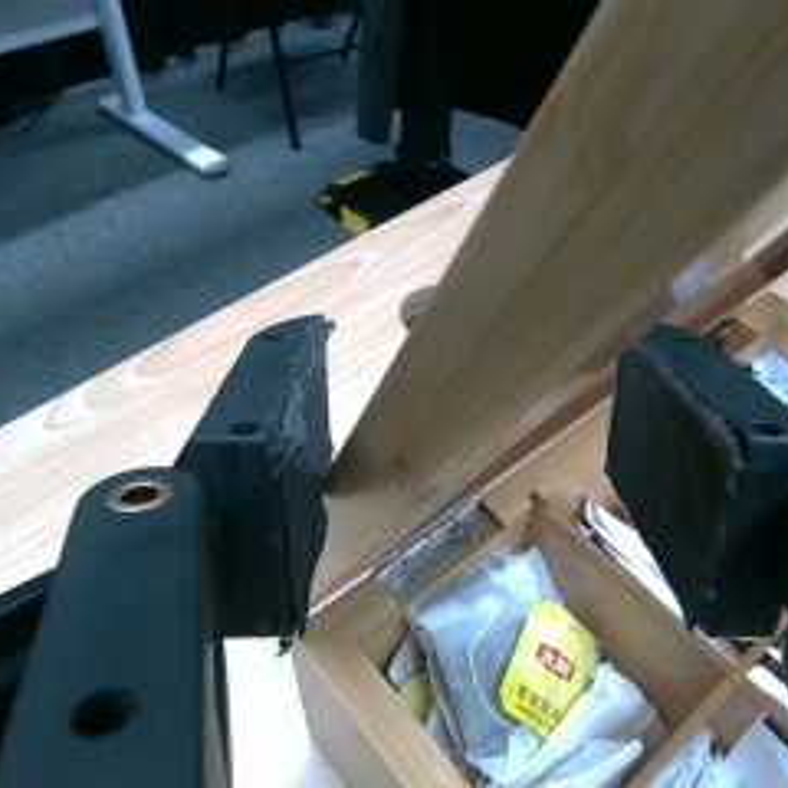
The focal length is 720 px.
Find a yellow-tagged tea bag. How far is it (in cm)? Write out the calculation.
Location: (543, 668)
Edge pixels: (522, 724), (573, 621)
Size in the image = √((573 - 522)² + (724 - 621)²) = 115 px
True size ≈ 3.1 cm
Distance = focal length × true size / size in the image = 720 × 3.1 / 115 = 19.4 cm
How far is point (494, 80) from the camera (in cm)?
132.6
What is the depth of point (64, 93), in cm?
196.7
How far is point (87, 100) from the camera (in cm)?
194.9
